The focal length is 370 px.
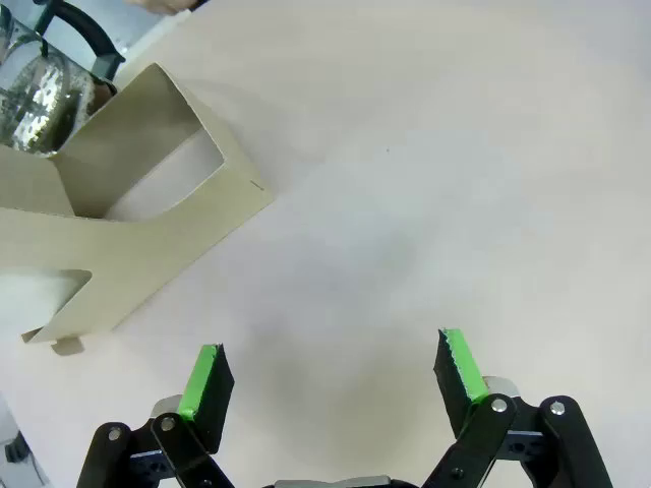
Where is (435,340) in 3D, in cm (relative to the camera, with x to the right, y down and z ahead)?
(7.1, 5.8, 22.5)

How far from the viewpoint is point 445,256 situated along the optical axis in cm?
22.8

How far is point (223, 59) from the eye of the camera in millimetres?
263

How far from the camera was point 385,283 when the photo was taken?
0.233m

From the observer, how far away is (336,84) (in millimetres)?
247

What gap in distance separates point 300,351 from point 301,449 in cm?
7.3

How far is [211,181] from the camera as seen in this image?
171 mm

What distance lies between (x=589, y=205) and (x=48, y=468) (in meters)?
0.560

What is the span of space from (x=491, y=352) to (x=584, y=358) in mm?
75

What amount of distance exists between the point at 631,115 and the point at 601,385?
21.5cm

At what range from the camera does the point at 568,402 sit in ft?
0.270

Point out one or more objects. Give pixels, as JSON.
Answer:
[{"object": "brown carrier", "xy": [153, 218]}, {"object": "glass jug", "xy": [36, 86]}]

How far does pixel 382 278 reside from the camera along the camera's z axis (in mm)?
233

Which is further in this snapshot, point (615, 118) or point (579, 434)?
point (615, 118)

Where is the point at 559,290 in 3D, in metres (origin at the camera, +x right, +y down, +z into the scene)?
(0.159, 0.028, 0.215)

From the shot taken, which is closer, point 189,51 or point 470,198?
point 470,198

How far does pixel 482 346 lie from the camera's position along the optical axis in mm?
220

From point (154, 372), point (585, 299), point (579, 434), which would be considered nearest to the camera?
point (579, 434)
